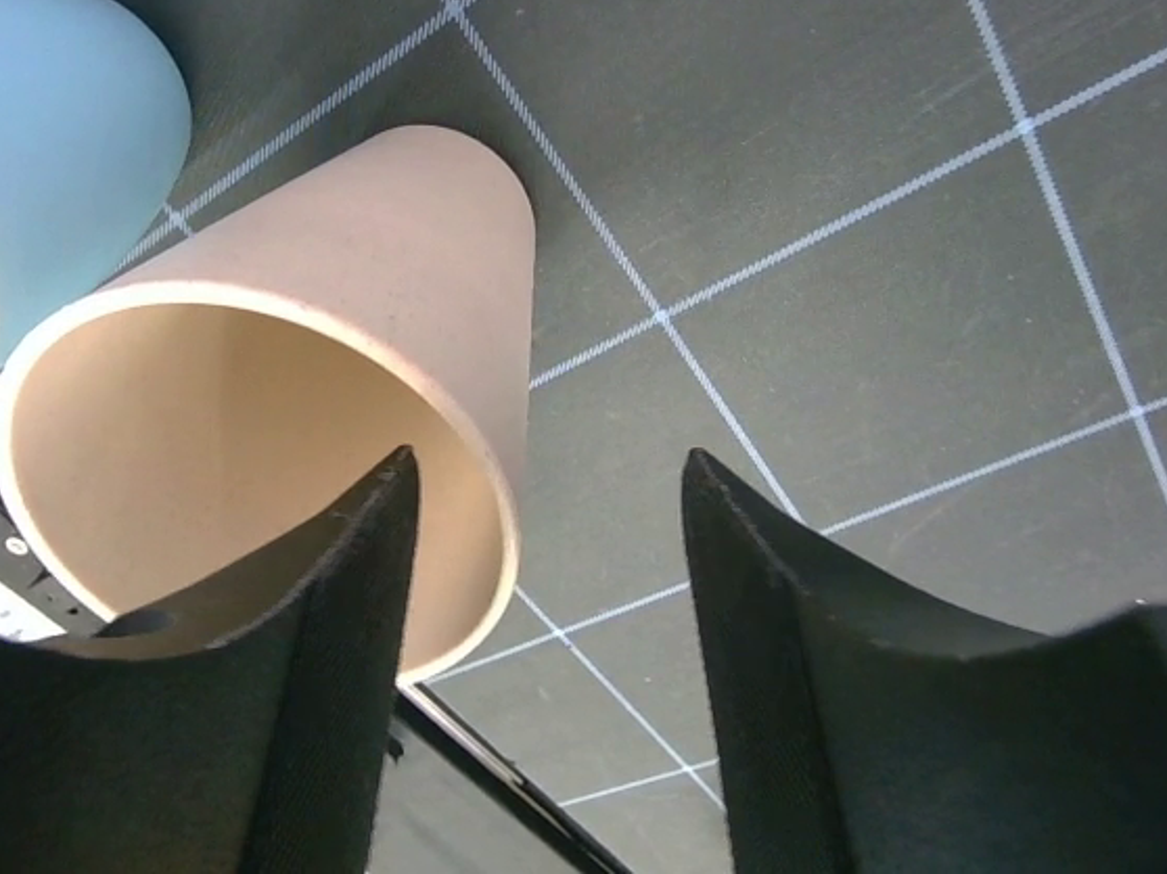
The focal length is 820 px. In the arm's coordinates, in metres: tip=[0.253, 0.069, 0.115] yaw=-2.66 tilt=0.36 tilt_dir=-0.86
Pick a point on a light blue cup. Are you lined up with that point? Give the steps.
Light blue cup: at (42, 101)
Where the gripper would land: (548, 477)
Gap right in the picture ≈ -0.104 m
Gap up in the picture ≈ 0.056 m
Picture right, in the arm's axes = (cos(yaw), sin(yaw)) = (cos(-2.66), sin(-2.66)) = (-0.886, -0.463)
Picture up, in the arm's axes = (-sin(yaw), cos(yaw)) = (0.463, -0.886)
Move = gap right × picture right + gap up × picture up = -0.104 × (-0.886, -0.463) + 0.056 × (0.463, -0.886) = (0.118, -0.001) m
Target = tip + move = (0.253, 0.069) + (0.118, -0.001) = (0.371, 0.068) m
Length of the move = √(0.118² + (-0.001)²) = 0.118 m
Lined up (within 0.02 m)? 0.118 ≥ 0.02, so no
